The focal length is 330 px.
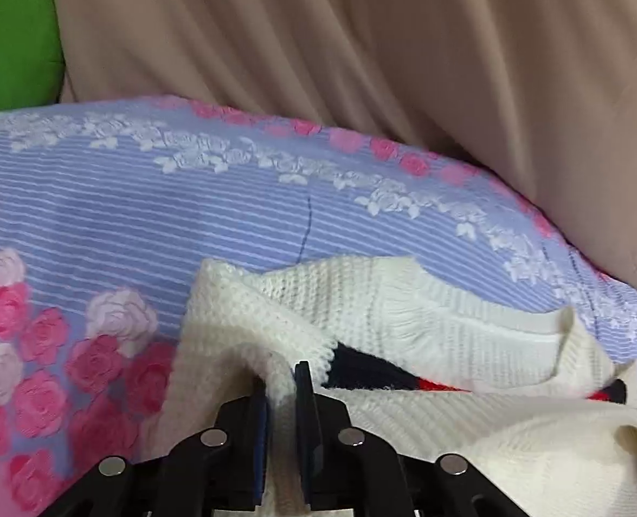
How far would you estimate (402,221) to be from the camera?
0.23 m

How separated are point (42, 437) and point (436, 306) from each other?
0.22m

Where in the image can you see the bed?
[119,217]

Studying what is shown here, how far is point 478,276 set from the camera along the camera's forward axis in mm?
222

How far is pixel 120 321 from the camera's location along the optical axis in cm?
13.1

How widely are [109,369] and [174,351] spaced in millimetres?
31

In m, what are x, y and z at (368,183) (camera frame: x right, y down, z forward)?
(0.039, -0.058, 0.251)

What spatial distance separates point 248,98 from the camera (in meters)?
0.31

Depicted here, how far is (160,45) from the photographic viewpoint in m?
0.25

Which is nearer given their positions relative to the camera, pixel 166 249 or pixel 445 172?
pixel 166 249

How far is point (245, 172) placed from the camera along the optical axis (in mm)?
215

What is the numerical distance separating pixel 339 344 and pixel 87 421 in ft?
0.40

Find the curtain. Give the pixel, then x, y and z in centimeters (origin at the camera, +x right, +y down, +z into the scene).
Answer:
(390, 44), at (6.7, -18.7, 24.1)

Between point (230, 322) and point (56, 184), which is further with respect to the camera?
point (56, 184)

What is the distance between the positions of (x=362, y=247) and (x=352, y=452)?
0.15 meters

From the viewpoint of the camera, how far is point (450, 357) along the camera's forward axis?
181 millimetres

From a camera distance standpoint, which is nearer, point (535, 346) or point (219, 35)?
point (535, 346)

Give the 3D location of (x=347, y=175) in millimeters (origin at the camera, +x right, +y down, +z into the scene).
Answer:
(23, -65, 255)

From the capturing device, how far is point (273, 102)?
31.0 cm
